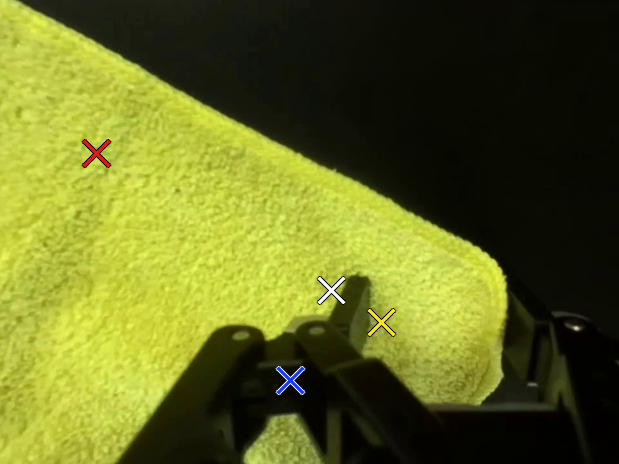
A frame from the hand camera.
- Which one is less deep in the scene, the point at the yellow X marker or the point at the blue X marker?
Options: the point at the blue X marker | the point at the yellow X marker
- the point at the blue X marker
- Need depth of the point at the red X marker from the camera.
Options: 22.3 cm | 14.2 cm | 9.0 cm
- 14.2 cm
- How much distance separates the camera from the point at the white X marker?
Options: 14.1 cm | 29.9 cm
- 14.1 cm
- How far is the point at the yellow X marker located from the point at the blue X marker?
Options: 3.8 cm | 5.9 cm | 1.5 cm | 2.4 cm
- 3.8 cm
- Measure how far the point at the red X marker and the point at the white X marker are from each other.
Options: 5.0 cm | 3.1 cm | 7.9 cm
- 7.9 cm
